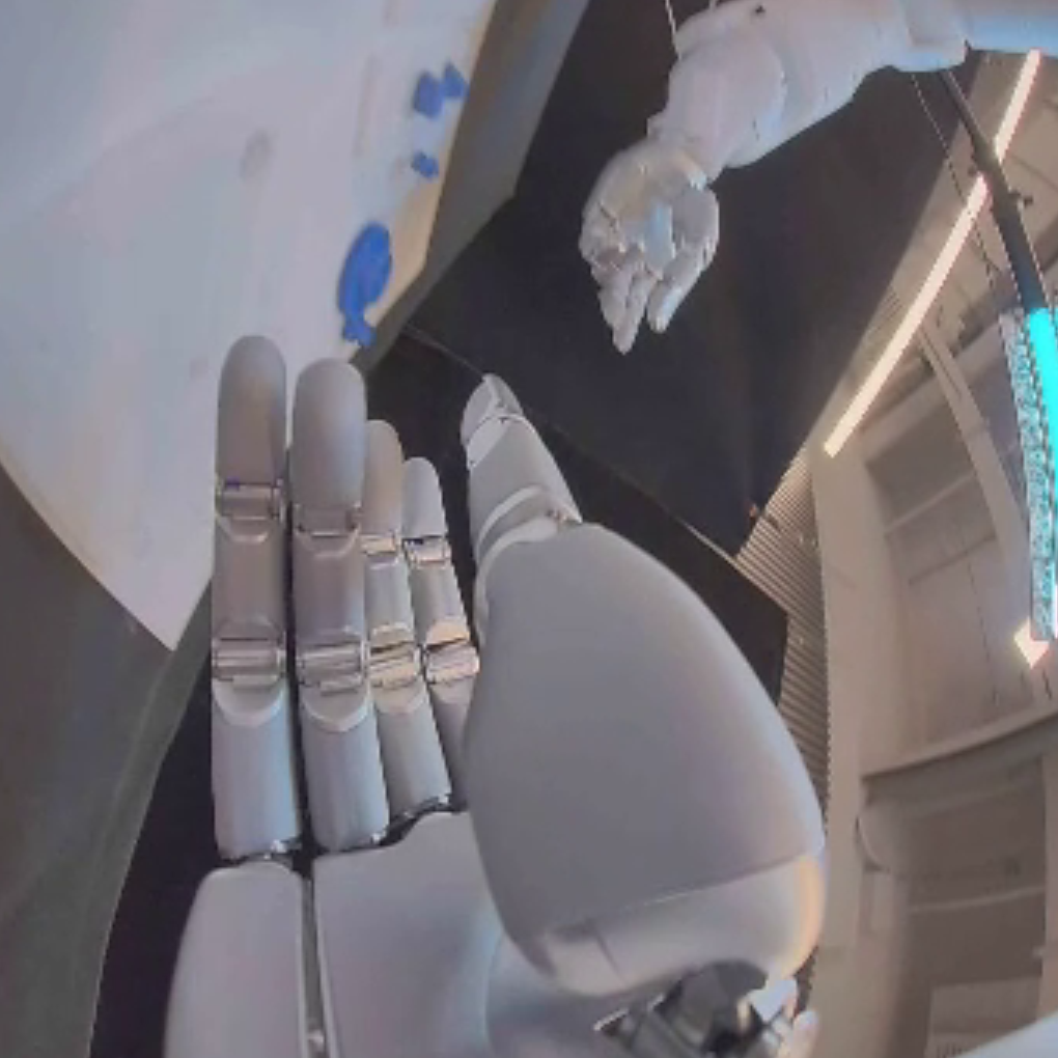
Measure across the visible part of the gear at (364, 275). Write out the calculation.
Physical size ≈ 7.6 cm
Edges: (346, 337), (380, 224)
Size in pixels = √((380 − 346)² + (337 − 224)²) = 118 px
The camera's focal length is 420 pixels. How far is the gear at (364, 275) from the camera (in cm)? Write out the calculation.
Depth = focal length × physical size ÷ size in pixels = 420 × 7.6 ÷ 118 = 27.1 cm
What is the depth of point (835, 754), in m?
1.462
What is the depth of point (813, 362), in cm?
93.4
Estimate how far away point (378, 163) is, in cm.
22.0
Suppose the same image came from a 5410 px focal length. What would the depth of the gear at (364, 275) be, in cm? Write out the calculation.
Depth = focal length × physical size ÷ size in pixels = 5410 × 7.6 ÷ 118 = 348.4 cm
